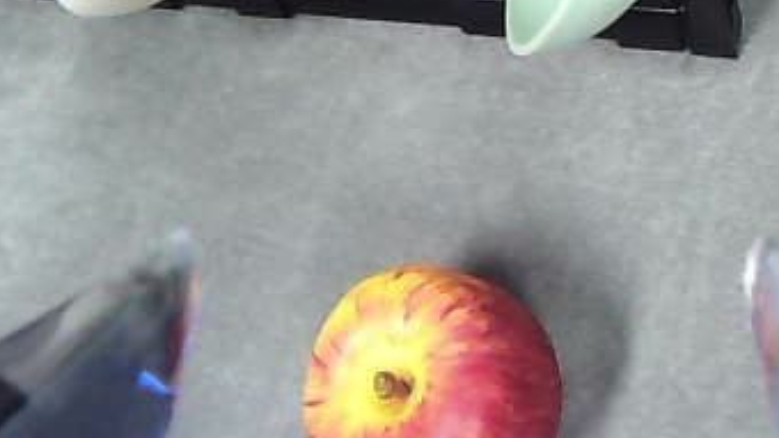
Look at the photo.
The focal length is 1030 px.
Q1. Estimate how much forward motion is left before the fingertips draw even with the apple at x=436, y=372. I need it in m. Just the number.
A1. 0.110

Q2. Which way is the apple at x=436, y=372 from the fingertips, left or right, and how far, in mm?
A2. left 10

